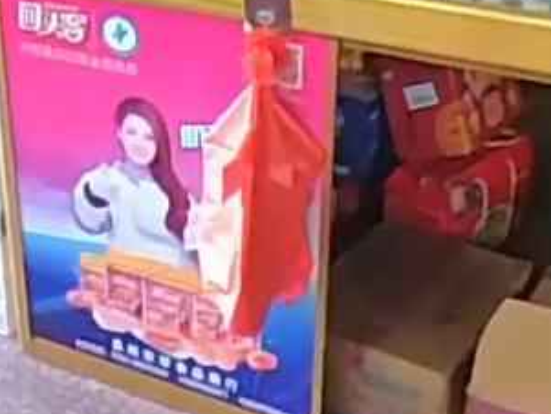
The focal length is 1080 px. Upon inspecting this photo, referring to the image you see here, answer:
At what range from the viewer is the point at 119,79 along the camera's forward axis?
1627mm

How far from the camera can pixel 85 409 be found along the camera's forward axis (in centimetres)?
180.9

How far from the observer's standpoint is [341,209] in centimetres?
224.7

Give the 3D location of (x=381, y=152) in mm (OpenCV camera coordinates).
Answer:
(228, -116, 2323)

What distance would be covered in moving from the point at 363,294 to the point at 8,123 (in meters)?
0.65

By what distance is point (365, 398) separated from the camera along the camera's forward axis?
168.7 centimetres

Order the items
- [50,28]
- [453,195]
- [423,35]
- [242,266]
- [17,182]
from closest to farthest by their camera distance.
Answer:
[423,35] → [242,266] → [50,28] → [17,182] → [453,195]

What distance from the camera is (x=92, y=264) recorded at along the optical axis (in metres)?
1.78

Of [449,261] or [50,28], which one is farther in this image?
[449,261]

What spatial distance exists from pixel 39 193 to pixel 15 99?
159 mm

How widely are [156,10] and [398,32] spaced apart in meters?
0.38

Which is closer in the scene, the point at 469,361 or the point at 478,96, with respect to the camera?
the point at 469,361

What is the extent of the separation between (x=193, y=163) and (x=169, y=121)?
72 millimetres

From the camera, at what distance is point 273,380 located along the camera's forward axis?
65.31 inches

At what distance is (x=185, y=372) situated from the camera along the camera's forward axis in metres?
1.75

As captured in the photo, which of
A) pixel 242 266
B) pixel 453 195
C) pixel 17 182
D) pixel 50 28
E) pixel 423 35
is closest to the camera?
pixel 423 35

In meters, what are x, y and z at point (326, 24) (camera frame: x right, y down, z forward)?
(0.064, -0.227, 1.346)

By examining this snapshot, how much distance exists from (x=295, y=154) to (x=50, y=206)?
1.778ft

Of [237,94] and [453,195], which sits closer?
[237,94]

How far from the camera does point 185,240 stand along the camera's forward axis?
165.3 centimetres

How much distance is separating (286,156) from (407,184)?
667 millimetres

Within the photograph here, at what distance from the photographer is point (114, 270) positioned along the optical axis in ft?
5.75

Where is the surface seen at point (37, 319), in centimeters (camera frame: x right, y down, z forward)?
(-43.2, 20.4, 195.8)
